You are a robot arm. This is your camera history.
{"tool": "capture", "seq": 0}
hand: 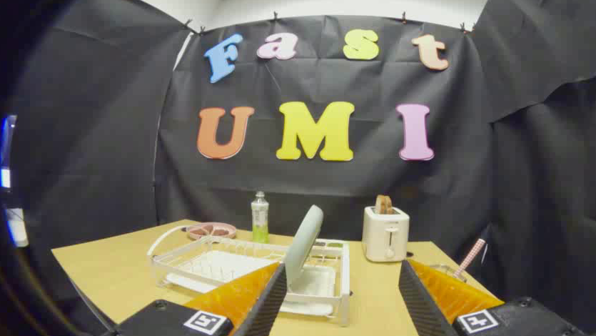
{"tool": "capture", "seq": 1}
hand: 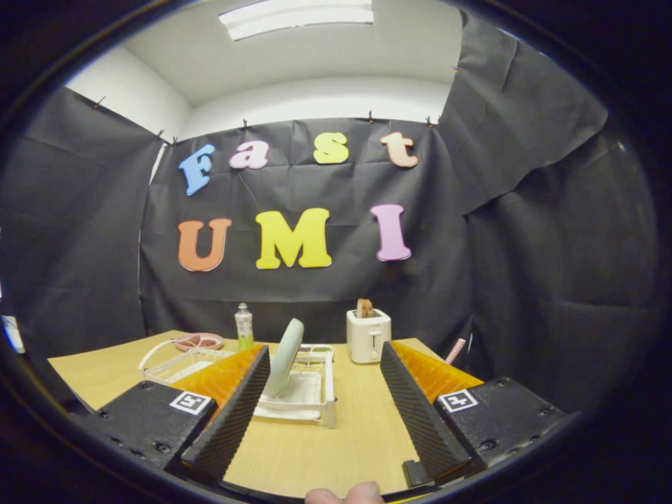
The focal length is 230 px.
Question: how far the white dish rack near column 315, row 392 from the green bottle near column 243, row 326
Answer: approx. 39.6 cm

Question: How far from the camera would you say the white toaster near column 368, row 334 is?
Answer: approx. 60.9 cm

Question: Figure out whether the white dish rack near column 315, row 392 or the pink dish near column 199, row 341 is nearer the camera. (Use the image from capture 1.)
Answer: the white dish rack

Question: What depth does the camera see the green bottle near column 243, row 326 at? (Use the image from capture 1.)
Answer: approx. 68.4 cm

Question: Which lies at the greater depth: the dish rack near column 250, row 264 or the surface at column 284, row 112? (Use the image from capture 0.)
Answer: the surface at column 284, row 112

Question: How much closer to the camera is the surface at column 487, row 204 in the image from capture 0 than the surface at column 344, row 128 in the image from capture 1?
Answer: 35.0 cm

